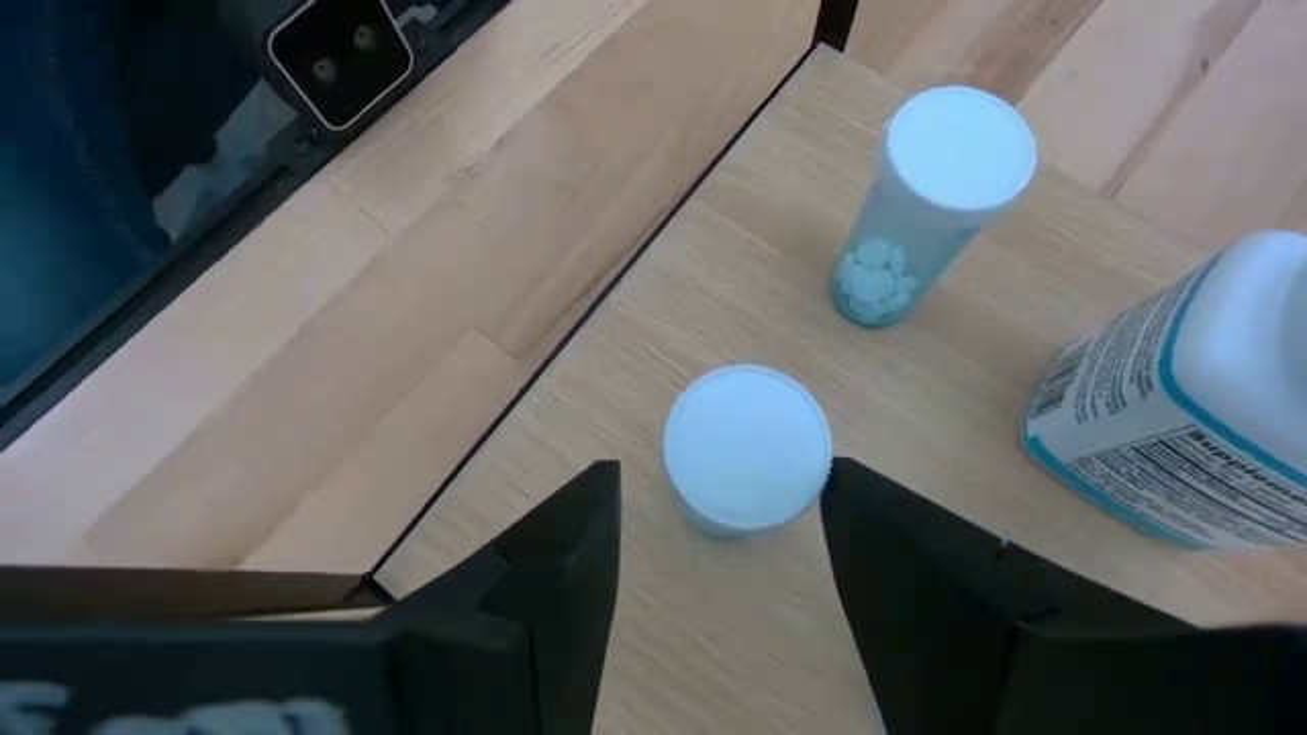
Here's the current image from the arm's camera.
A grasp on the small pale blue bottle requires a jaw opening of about 2.5 cm.
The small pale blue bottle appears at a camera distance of 10.0 cm.
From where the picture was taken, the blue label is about 10.8 cm away.
